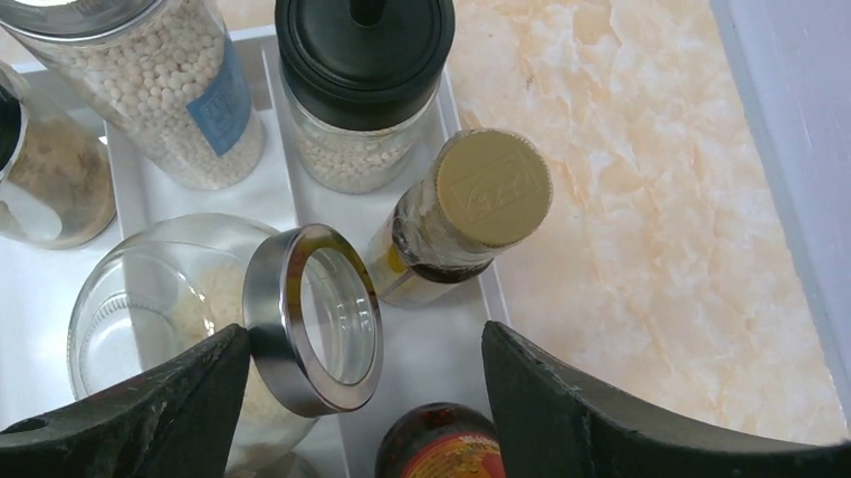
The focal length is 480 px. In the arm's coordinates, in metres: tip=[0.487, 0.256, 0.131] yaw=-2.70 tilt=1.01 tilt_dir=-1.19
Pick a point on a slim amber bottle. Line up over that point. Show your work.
Slim amber bottle: at (451, 436)
Going straight down, the gripper lands at: (356, 338)
Offset right in the picture ≈ 0.041 m
Offset up in the picture ≈ -0.039 m
Picture right, in the arm's axes = (cos(yaw), sin(yaw)) = (cos(-2.70), sin(-2.70)) = (-0.904, -0.427)
Picture up, in the arm's axes = (-sin(yaw), cos(yaw)) = (0.427, -0.904)
Move = offset right × picture right + offset up × picture up = 0.041 × (-0.904, -0.427) + (-0.039) × (0.427, -0.904) = (-0.054, 0.018) m
Goal = tip + move = (0.487, 0.256) + (-0.054, 0.018) = (0.433, 0.274) m
Length of the move = √((-0.054)² + 0.018²) = 0.057 m
Lined up already (within 0.02 m)? 0.057 ≥ 0.02, so no
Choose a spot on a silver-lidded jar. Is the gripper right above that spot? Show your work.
Silver-lidded jar: at (142, 53)
Going straight down, the gripper lands at: (356, 338)
Offset right in the picture ≈ -0.066 m
Offset up in the picture ≈ 0.080 m
Picture right, in the arm's axes = (cos(yaw), sin(yaw)) = (cos(-2.70), sin(-2.70)) = (-0.904, -0.427)
Picture up, in the arm's axes = (-sin(yaw), cos(yaw)) = (0.427, -0.904)
Move = offset right × picture right + offset up × picture up = -0.066 × (-0.904, -0.427) + 0.080 × (0.427, -0.904) = (0.094, -0.044) m
Goal = tip + move = (0.487, 0.256) + (0.094, -0.044) = (0.581, 0.212) m
Length of the move = √(0.094² + (-0.044)²) = 0.104 m
Lined up (within 0.02 m)? 0.104 ≥ 0.02, so no
